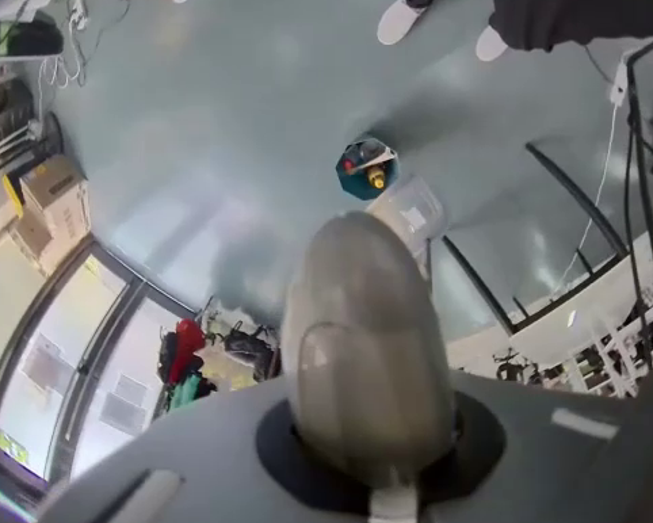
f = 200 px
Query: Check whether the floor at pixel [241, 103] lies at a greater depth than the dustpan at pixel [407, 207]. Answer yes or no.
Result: no
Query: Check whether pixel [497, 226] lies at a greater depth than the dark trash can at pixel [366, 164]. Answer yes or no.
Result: yes
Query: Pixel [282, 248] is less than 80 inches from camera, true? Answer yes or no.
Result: yes
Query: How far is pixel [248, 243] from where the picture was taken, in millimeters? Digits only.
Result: 1346
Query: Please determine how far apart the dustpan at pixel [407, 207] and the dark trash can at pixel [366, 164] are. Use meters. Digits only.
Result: 0.411
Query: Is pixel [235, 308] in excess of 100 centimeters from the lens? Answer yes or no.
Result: yes
